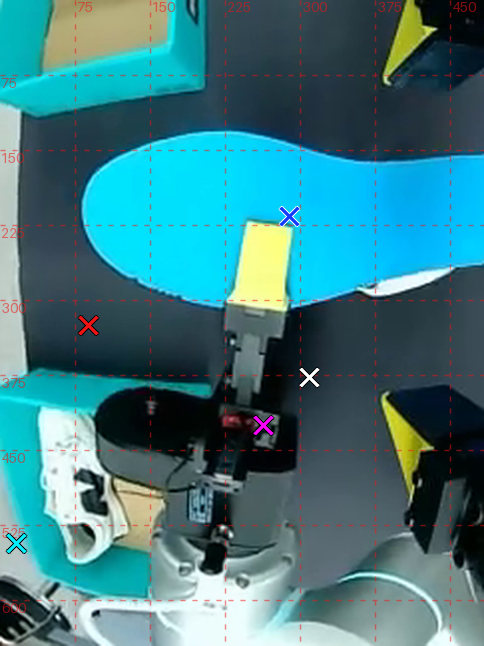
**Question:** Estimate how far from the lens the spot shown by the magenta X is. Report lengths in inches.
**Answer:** 8.0 in.

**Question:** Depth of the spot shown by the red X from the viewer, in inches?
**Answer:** 24.4 in.

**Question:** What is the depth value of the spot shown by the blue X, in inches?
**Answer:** 7.5 in.

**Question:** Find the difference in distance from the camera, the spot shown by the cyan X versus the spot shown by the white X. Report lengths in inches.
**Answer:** 51.6 in.

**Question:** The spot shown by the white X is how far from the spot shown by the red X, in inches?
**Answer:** 13.3 in.

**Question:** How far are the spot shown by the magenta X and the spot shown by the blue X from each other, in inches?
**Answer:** 4.0 in.

